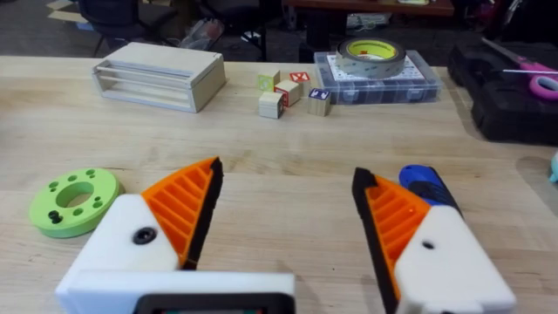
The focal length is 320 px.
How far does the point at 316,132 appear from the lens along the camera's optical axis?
0.465 metres

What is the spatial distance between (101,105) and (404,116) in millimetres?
485

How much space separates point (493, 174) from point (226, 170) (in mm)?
335

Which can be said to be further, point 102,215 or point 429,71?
point 429,71

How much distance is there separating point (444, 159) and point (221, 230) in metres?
0.299

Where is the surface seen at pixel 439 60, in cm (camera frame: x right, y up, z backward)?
(129.8, 75.7, -263.3)

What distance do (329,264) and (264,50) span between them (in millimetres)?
2507

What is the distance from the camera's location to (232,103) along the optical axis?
1.725 ft

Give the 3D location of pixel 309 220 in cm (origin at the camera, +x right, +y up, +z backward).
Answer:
(2.9, -7.4, -34.7)

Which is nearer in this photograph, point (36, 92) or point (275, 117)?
point (275, 117)

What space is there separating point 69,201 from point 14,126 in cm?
21.8

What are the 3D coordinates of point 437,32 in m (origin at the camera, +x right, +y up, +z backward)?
(1.494, 1.156, -3.082)

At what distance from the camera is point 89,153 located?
1.414 ft

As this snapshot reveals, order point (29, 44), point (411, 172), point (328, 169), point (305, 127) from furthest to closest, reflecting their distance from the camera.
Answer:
point (29, 44), point (305, 127), point (328, 169), point (411, 172)

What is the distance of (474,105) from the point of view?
0.475m

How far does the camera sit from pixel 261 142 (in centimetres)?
44.8

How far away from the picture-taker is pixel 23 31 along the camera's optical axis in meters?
3.202

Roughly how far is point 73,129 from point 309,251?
39.4 cm

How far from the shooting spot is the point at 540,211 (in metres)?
0.356

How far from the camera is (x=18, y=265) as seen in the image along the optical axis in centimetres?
30.7

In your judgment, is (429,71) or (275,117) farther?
(429,71)

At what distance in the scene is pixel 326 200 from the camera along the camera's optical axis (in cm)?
36.9

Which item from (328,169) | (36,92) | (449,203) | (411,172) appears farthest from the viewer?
(36,92)
